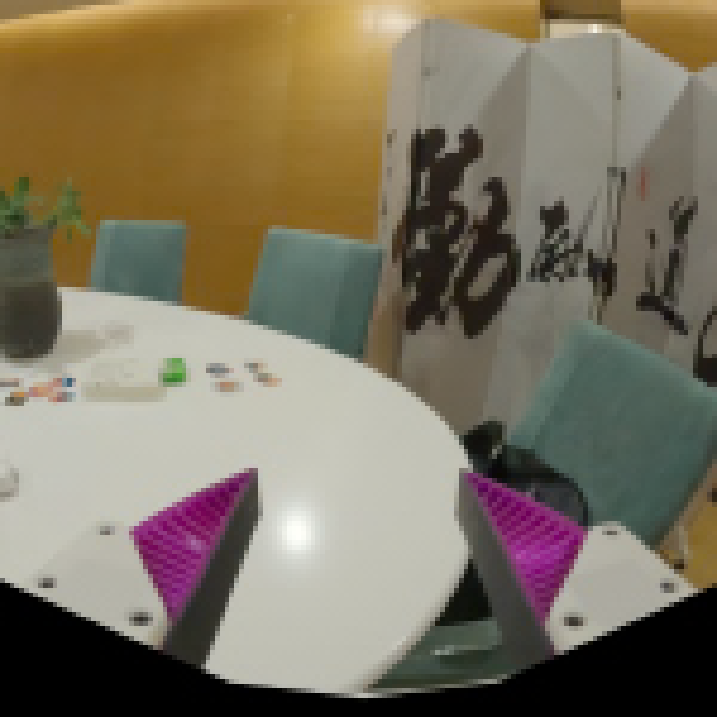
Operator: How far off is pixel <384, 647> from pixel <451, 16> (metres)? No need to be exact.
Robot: 3.0 m
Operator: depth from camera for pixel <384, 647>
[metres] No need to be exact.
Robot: 0.3 m
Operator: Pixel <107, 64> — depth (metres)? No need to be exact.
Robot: 2.1 m
